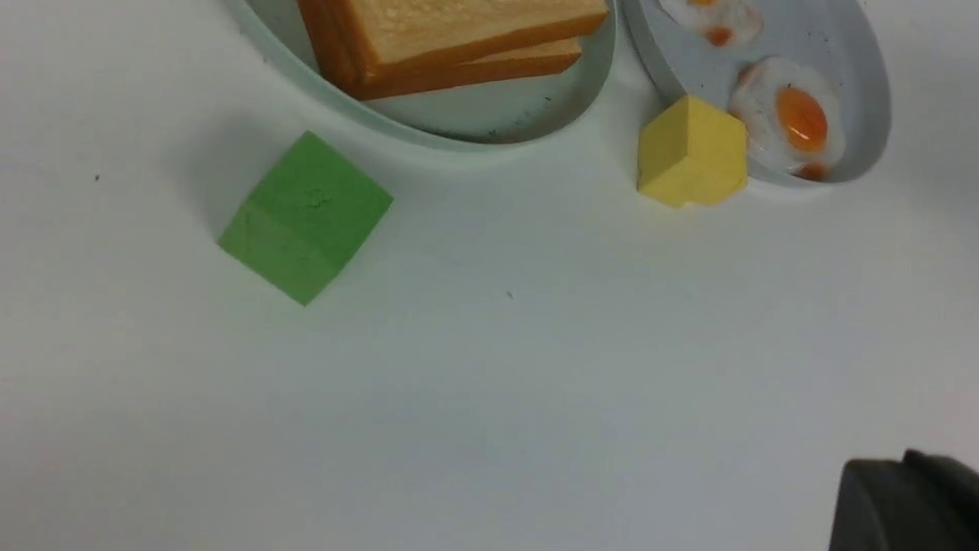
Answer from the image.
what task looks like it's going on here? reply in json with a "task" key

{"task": "unclear, but probably picking up or moving items on a white table"}

Does the green cube near (x=306, y=216) have a width larger than 5.1 centimetres? Write 1 for yes and 0 for no.

0

Depth to the green cube near (x=306, y=216), please. A rough figure will do. Spell it out.

Twenty-eight centimetres

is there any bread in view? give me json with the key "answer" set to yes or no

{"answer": "yes"}

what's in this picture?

a white tabletop seen from above with a green block, a yellow block, a plate of bread slices and a grey dish holding what look like fried eggs, plus a dark gripper tip in the bottom right corner.

